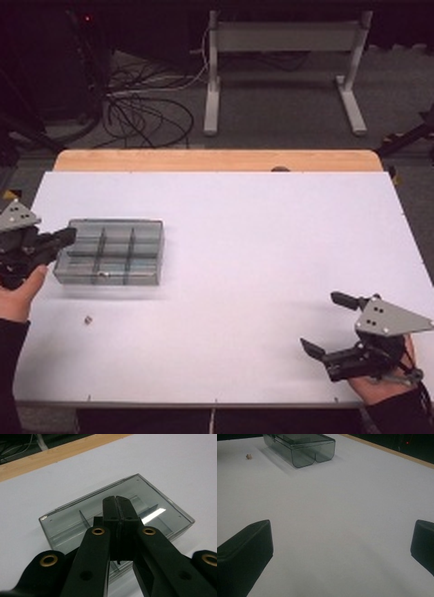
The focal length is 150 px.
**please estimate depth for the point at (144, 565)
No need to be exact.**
7 centimetres

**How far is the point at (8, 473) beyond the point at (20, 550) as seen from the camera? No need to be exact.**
13 centimetres

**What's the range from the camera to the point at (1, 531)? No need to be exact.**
25 centimetres

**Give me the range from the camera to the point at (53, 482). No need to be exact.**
32 centimetres

